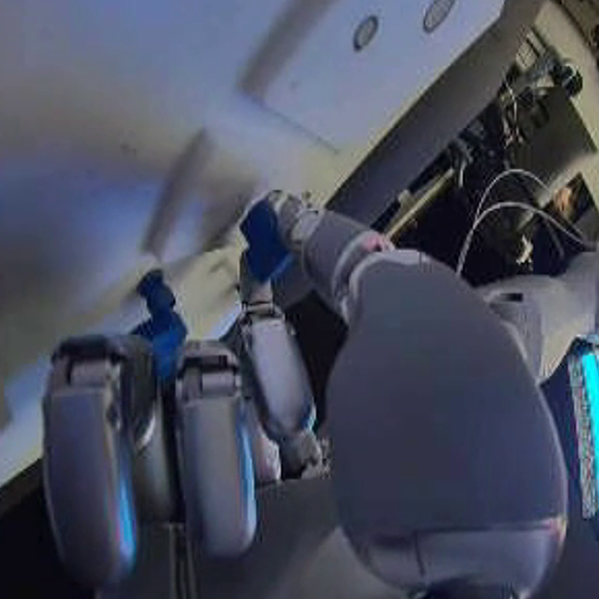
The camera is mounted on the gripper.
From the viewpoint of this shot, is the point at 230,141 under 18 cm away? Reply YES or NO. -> YES
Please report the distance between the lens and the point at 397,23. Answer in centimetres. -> Close to 8.9 cm.
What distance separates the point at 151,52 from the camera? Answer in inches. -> 2.1 in, roughly.
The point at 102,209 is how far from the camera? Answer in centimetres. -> I'd estimate 7.5 cm.
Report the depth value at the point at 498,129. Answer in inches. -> The point at 498,129 sits about 21.8 in away.
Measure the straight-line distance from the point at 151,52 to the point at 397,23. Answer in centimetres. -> Roughly 9.3 cm.
